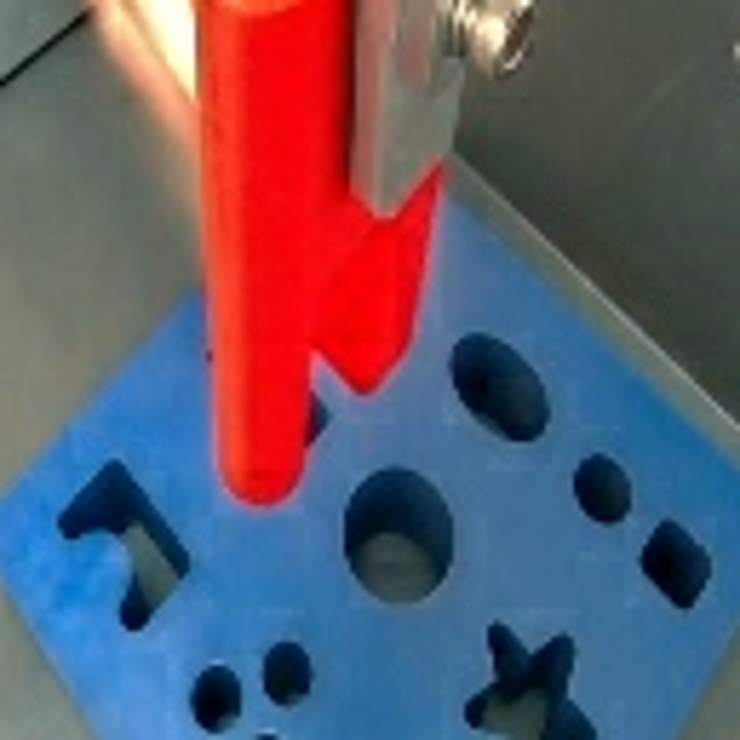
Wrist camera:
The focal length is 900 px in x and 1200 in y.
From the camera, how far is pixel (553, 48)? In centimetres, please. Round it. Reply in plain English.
43 centimeters or so.
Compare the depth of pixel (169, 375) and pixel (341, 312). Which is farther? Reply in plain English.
Pixel (169, 375) is the more distant one.
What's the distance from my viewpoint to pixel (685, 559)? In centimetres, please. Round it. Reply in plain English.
It's about 37 centimeters away.
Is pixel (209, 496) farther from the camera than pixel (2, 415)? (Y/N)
N.
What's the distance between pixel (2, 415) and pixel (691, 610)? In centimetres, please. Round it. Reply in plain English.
About 31 centimeters.
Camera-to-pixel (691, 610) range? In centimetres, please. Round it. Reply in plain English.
35 centimeters from the camera.
